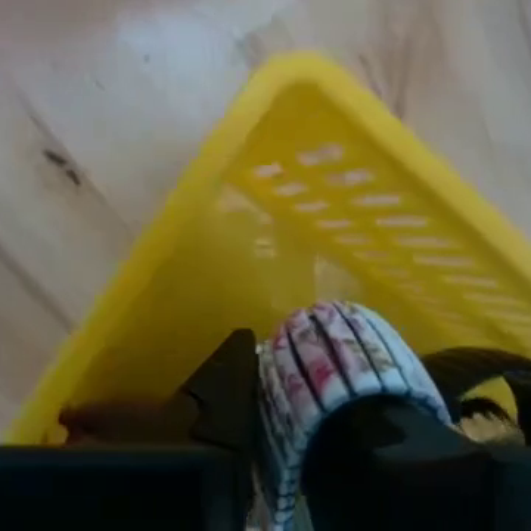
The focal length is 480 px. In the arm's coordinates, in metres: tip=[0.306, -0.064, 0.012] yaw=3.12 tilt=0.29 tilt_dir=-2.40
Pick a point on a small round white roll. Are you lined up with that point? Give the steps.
Small round white roll: at (338, 359)
Spot straight below the gripper: (244, 321)
Error right in the image ≈ 0.001 m
Error up in the image ≈ 0.010 m (measured in the arm's xy plane; from this camera angle, the point appears below the landing spot)
Image right, in the arm's axes = (cos(yaw), sin(yaw)) = (cos(3.12), sin(3.12)) = (-1.000, 0.022)
Image up, in the arm's axes = (-sin(yaw), cos(yaw)) = (-0.022, -1.000)
Move = error right * image right + error up * image up = 0.001 * (-1.000, 0.022) + 0.010 * (-0.022, -1.000) = (-0.001, -0.010) m
New position = tip + move = (0.306, -0.064) + (-0.001, -0.010) = (0.305, -0.074) m
Distance to move = sqrt((-0.001)^2 + (-0.010)^2) = 0.010 m
Lined up (within 0.02 m)? 0.010 < 0.02, so yes
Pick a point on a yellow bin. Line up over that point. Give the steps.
Yellow bin: at (372, 221)
Spot straight below the gripper: (244, 321)
Error right in the image ≈ 0.022 m
Error up in the image ≈ 0.029 m
Image right, in the arm's axes = (cos(yaw), sin(yaw)) = (cos(3.12), sin(3.12)) = (-1.000, 0.022)
Image up, in the arm's axes = (-sin(yaw), cos(yaw)) = (-0.022, -1.000)
Move = error right * image right + error up * image up = 0.022 * (-1.000, 0.022) + 0.029 * (-0.022, -1.000) = (-0.023, -0.029) m
New position = tip + move = (0.306, -0.064) + (-0.023, -0.029) = (0.283, -0.093) m
Distance to move = sqrt((-0.023)^2 + (-0.029)^2) = 0.037 m
Lined up before moving (within 0.02 m)? 0.037 >= 0.02, so no
